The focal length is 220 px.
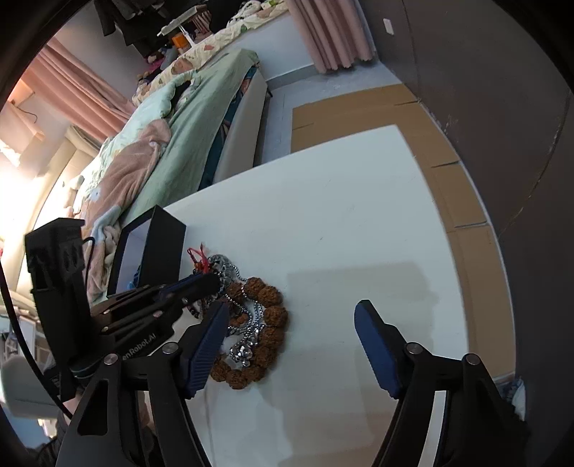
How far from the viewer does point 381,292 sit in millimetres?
150

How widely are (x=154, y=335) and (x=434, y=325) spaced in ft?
0.622

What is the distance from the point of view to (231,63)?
0.808 metres

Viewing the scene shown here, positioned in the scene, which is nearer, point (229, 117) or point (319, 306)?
point (319, 306)

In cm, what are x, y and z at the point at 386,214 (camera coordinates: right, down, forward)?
(8.1, -2.7, 17.1)

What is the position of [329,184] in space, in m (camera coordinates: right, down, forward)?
(0.039, -0.062, 0.211)

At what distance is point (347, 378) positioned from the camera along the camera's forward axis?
0.134 m

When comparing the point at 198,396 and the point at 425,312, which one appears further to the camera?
the point at 198,396

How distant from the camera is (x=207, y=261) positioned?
0.227 meters

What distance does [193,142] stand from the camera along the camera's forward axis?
0.533 metres

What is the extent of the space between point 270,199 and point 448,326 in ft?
0.682

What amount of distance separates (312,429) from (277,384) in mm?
48

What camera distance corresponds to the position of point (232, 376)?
0.157 metres

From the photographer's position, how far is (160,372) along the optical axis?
0.058m

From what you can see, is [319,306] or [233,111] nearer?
[319,306]

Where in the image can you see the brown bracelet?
(269, 323)

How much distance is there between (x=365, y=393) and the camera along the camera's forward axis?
124 mm

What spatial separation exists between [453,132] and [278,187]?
0.772 metres
